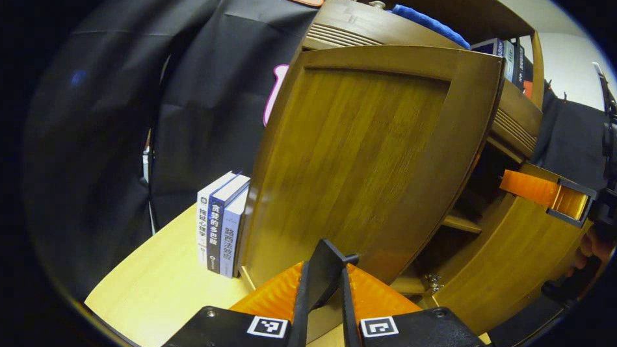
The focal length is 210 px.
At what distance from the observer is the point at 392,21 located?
0.629ft

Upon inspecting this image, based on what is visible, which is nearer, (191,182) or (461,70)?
(461,70)

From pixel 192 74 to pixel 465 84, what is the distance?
530 mm

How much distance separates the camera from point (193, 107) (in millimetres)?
437

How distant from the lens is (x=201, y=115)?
0.461m

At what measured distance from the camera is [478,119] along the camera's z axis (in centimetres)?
7.4

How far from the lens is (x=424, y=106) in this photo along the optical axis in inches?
4.09

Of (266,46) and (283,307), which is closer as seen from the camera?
(283,307)

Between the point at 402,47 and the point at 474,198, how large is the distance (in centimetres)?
44.4

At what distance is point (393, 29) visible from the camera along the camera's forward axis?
7.76 inches

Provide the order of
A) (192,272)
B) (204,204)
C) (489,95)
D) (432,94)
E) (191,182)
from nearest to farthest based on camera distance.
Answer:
1. (489,95)
2. (432,94)
3. (204,204)
4. (192,272)
5. (191,182)

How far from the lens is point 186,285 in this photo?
0.306m

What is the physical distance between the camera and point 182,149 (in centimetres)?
47.2

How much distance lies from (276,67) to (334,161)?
472 millimetres

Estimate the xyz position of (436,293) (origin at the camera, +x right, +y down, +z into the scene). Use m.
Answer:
(0.295, 0.328, 0.345)

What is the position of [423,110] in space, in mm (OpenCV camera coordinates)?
(68, -43, 105)

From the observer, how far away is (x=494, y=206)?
295 mm

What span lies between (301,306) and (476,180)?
50.4 centimetres

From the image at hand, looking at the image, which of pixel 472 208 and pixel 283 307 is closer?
pixel 283 307

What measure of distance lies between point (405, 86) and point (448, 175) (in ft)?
0.229

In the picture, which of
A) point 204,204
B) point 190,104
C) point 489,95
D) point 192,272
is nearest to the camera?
point 489,95

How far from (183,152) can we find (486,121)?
0.584 m

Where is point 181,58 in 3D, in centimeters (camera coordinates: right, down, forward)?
(-31.2, -30.5, 35.4)
